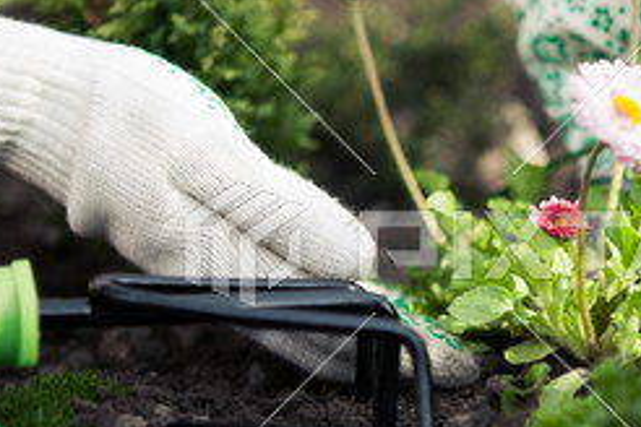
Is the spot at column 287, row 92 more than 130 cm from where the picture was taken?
no
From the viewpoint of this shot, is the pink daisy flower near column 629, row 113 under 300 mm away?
no
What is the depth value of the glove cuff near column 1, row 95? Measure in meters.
0.663 m
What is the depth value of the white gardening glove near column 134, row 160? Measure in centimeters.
65.3 cm
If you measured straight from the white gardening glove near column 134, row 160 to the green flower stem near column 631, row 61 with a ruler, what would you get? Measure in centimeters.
17.8 cm
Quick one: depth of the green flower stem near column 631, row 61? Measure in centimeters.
64.5 cm
